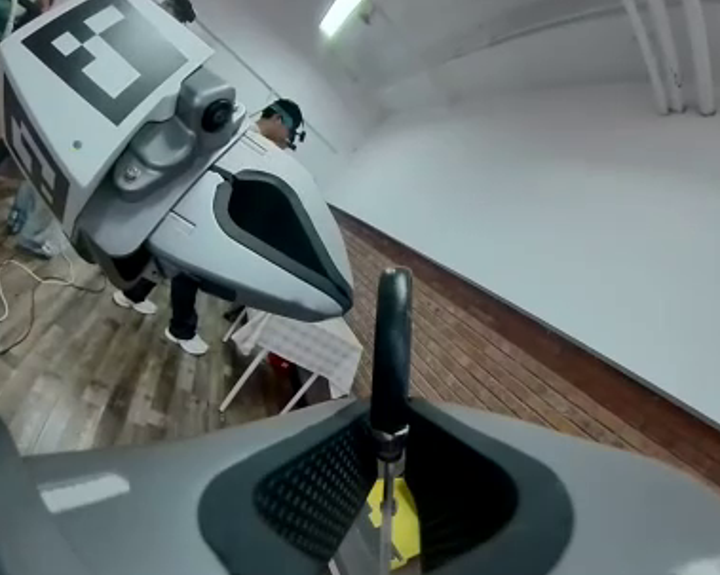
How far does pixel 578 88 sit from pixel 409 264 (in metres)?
1.892

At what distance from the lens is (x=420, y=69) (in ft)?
8.991

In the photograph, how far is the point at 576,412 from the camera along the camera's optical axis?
89.3 centimetres

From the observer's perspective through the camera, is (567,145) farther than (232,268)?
Yes

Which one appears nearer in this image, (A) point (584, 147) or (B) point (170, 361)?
(A) point (584, 147)

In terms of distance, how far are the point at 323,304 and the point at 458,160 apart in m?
2.396

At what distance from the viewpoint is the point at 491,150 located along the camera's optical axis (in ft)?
6.167

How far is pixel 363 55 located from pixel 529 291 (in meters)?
3.769

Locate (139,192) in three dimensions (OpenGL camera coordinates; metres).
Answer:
(-0.098, 0.039, -0.108)

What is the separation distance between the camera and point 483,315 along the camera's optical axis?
145.0cm

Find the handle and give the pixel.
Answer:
(392,336)

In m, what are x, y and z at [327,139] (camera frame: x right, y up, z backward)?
(-0.537, 2.259, -4.090)

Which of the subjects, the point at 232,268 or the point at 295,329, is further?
the point at 295,329

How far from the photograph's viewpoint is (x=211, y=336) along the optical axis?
2.209 metres

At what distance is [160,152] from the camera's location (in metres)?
0.108

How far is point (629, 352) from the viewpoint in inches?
29.21

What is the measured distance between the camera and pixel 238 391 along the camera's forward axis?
188.9 cm

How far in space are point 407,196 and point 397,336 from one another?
8.193ft
